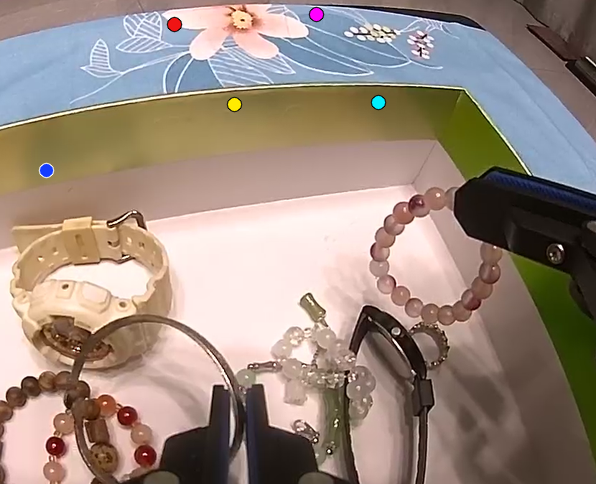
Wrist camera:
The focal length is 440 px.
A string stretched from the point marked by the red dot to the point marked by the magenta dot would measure 12.6 centimetres.
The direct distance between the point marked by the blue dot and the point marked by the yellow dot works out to 7.8 centimetres.
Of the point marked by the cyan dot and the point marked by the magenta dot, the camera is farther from the point marked by the magenta dot.
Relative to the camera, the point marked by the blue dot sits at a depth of 15.1 centimetres.
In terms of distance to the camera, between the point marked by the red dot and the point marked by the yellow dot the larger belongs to the point marked by the red dot.
